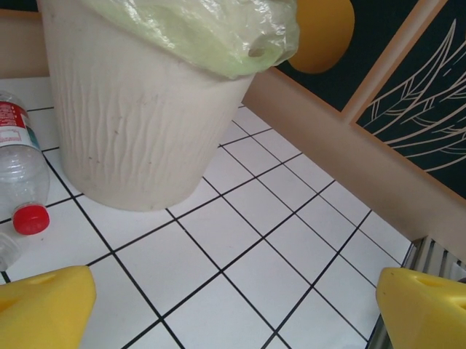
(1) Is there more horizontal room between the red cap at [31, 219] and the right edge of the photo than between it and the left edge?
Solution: yes
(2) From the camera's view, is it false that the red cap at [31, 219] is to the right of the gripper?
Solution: yes
